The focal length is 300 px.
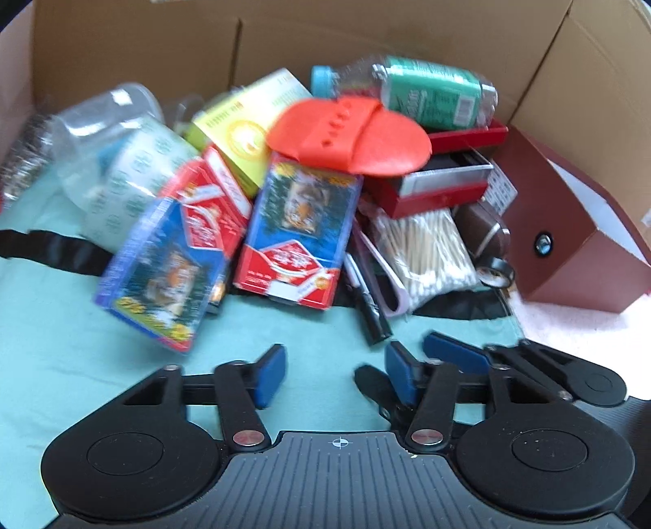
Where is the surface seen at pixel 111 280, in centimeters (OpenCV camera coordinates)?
(-9.9, 0.1, 10.6)

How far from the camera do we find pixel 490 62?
244mm

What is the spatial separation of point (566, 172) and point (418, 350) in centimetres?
36.3

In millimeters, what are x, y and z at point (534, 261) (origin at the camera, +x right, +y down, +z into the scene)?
(189, -15, 251)

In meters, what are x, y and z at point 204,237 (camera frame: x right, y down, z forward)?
(-0.071, -0.021, 0.151)

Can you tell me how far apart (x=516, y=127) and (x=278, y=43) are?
0.889 feet

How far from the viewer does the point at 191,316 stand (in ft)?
0.487

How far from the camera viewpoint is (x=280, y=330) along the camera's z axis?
182mm

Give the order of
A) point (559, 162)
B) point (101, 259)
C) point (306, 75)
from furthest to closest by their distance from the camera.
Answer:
1. point (559, 162)
2. point (306, 75)
3. point (101, 259)

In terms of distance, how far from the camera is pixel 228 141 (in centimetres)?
17.3

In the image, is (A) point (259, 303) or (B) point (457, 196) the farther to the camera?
(B) point (457, 196)

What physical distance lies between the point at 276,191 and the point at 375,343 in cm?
11.4

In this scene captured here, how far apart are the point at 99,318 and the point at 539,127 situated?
1.648ft

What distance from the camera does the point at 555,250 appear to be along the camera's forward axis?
22.4 cm

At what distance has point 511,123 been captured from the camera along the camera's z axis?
307mm

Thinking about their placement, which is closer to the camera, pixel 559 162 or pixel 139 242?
pixel 139 242

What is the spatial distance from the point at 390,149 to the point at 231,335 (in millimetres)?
149

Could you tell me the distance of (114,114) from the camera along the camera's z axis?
0.525 ft

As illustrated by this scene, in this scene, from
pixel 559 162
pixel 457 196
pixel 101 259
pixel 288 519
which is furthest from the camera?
pixel 559 162

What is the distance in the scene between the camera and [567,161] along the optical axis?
0.315m

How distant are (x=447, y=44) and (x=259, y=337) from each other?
0.323 meters

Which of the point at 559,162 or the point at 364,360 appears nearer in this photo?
the point at 364,360

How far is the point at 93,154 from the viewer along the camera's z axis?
13.8 centimetres
